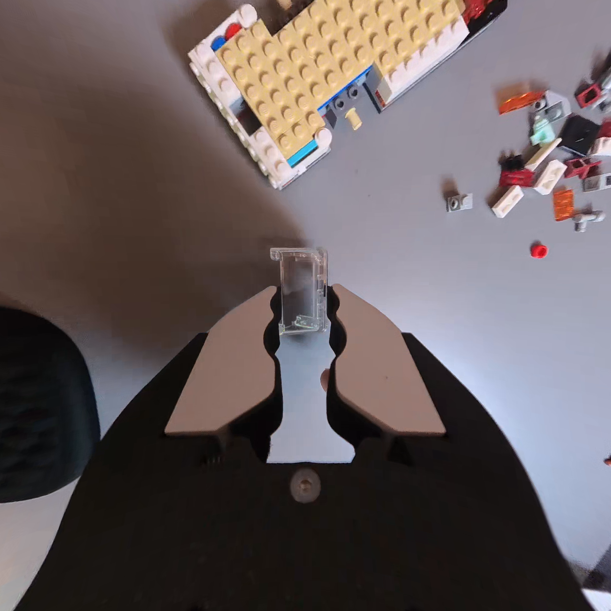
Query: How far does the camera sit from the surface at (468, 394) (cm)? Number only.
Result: 7.2
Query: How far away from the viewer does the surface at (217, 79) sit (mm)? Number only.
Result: 113
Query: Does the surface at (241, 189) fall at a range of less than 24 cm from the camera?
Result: yes
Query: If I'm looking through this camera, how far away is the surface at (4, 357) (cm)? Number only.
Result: 13.8
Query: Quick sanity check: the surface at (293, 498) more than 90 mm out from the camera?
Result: no
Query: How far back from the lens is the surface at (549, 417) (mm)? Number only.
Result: 185
